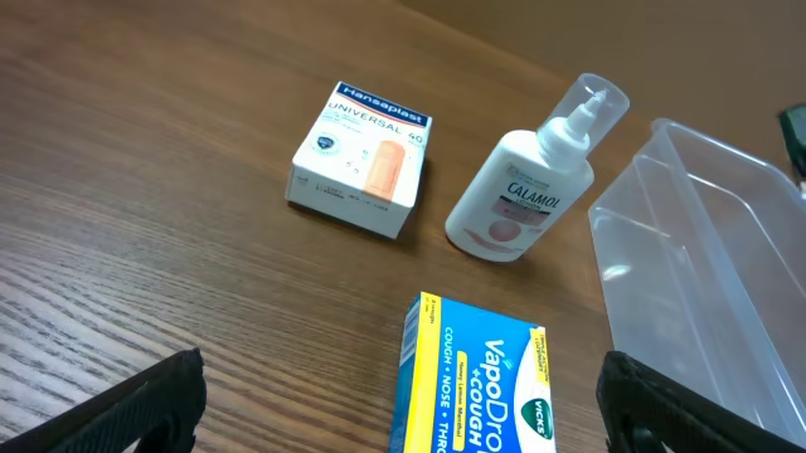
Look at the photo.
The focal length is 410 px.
Out of the container @ x=698, y=215 and the Calamol bottle, the TCP is closer to the Calamol bottle.
Out of the white Hansaplast box @ x=357, y=165 and the blue-yellow Vapo box @ x=474, y=389, the TCP is closer to the blue-yellow Vapo box.
